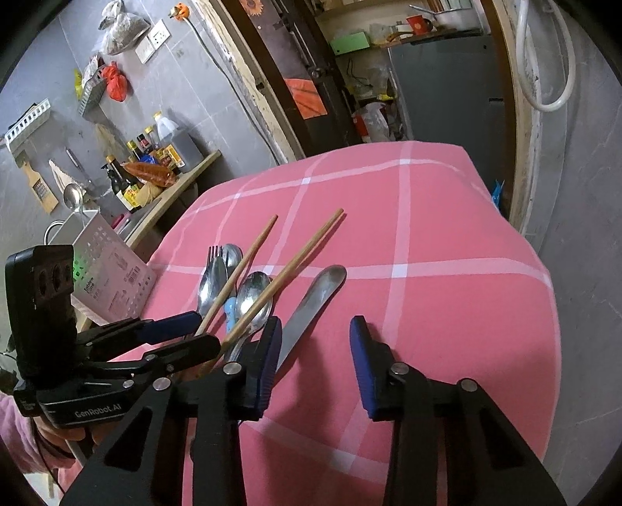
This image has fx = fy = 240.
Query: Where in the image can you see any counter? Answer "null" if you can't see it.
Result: 175,187
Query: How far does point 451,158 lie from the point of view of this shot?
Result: 7.3 in
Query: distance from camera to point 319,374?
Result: 4.5 in
